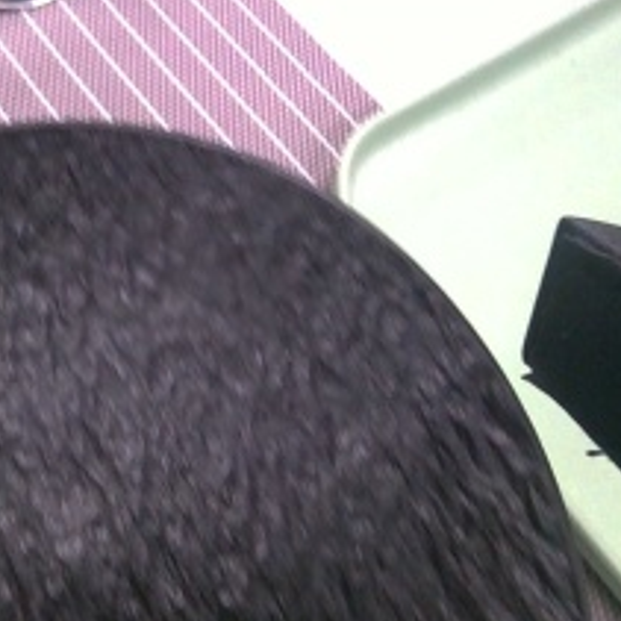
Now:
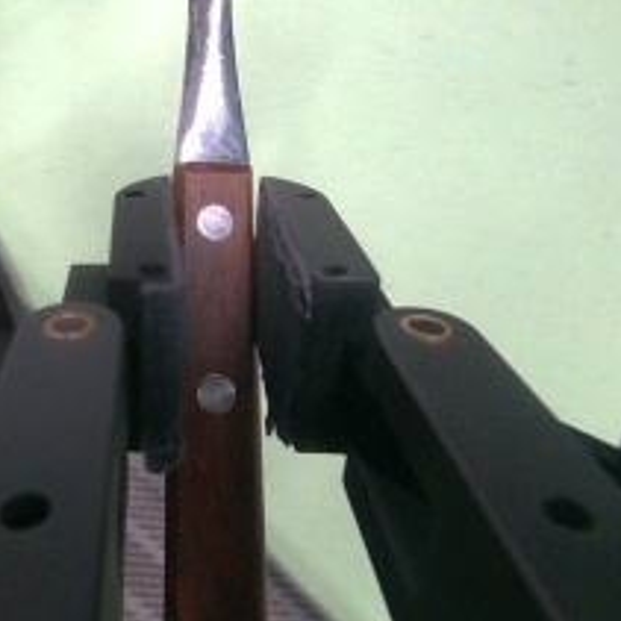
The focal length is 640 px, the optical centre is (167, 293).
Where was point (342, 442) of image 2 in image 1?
on the gripper
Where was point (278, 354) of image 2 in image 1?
on the gripper
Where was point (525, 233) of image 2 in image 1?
out of view
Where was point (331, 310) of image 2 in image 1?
moved
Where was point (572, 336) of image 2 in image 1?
out of view
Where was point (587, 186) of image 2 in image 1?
out of view
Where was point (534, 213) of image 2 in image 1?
out of view
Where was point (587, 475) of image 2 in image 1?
on the gripper
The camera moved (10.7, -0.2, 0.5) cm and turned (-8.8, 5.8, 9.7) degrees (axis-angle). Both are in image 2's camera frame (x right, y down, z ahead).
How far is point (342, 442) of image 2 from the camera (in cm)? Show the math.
Same point in image 1: it moves with the camera, so can't triangulate
Depth by eye ≈ 8.8 cm
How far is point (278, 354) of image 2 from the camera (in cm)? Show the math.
Same point in image 1: it moves with the camera, so can't triangulate
Depth by eye ≈ 9.0 cm
